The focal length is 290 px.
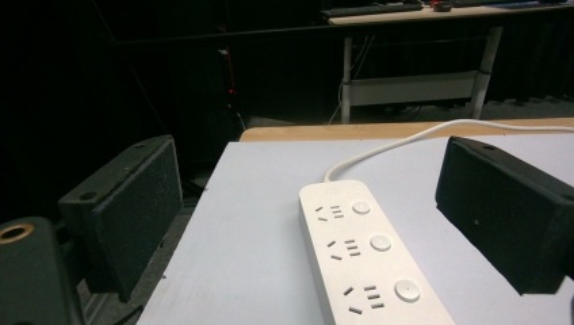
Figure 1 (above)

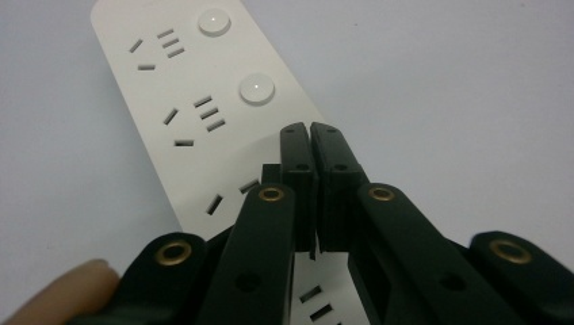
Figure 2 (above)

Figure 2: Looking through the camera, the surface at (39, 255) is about 5 inches away.
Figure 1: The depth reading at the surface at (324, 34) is 43 inches.
